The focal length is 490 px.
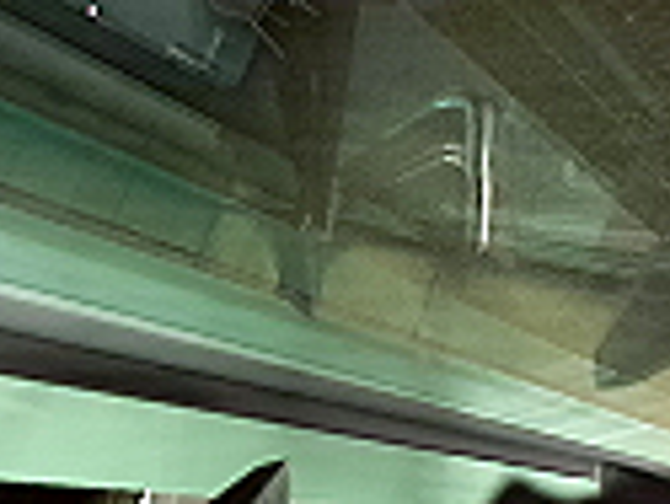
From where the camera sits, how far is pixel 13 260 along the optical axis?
162 millimetres

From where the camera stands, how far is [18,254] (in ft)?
0.53

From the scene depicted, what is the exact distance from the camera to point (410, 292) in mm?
207

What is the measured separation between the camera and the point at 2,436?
0.526 feet

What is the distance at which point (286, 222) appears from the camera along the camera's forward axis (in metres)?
0.18

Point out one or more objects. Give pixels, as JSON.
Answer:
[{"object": "pale green rail", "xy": [313, 351]}]

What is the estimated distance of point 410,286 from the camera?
205 millimetres
